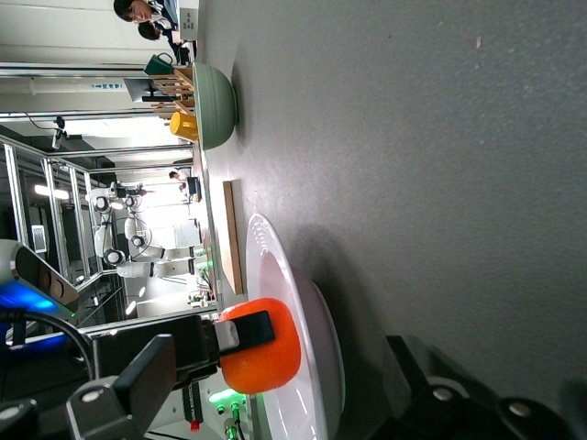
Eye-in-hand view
How far does pixel [525, 245] lie from the point of view of this shot in centimetres? Roughly is fine. Reply in plain English.
Answer:
Pixel [525, 245] appears at a camera distance of 10 cm.
How far does pixel [68, 340] lie from the point of view of this shot in centimetres? Roughly is fine. Reply in plain English.
Answer:
Pixel [68, 340] appears at a camera distance of 24 cm.
How far does pixel [537, 342] lie from the point of view of this shot in centimetres? Roughly is fine. Reply in plain English.
Answer:
Pixel [537, 342] appears at a camera distance of 9 cm.
How far does pixel [464, 104] lie from the point of view of this shot in centimetres? Roughly is fine. Reply in plain English.
Answer:
Pixel [464, 104] appears at a camera distance of 11 cm.
